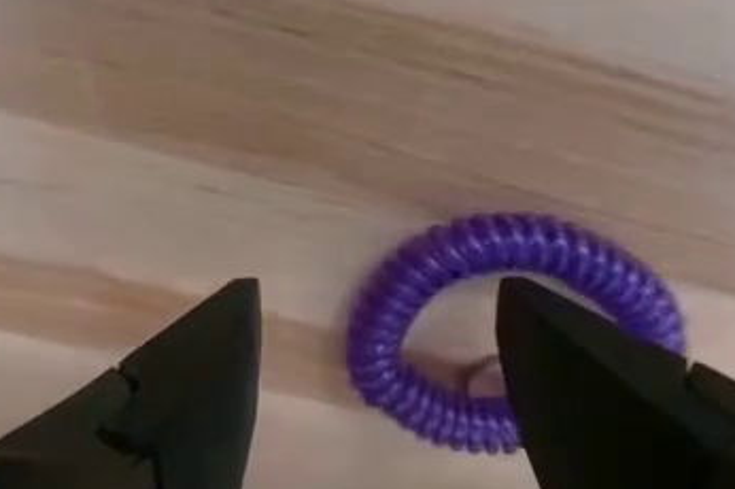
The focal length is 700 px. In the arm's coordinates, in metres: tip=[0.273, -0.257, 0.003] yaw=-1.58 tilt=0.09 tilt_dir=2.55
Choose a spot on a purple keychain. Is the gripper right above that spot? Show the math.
Purple keychain: pixel (519, 245)
Where the gripper would land: (383, 278)
Offset right in the image: about 0.021 m
Offset up in the image: about 0.007 m
Image right, in the arm's axes = (cos(yaw), sin(yaw)) = (cos(-1.58), sin(-1.58)) = (-0.009, -1.000)
Image up, in the arm's axes = (-sin(yaw), cos(yaw)) = (1.000, -0.009)
Move = offset right * image right + offset up * image up = 0.021 * (-0.009, -1.000) + 0.007 * (1.000, -0.009) = (0.007, -0.021) m
Goal = tip + move = (0.273, -0.257) + (0.007, -0.021) = (0.280, -0.278) m
Distance to move = sqrt(0.007^2 + (-0.021)^2) = 0.022 m
Lined up (within 0.02 m)? 0.022 >= 0.02, so no
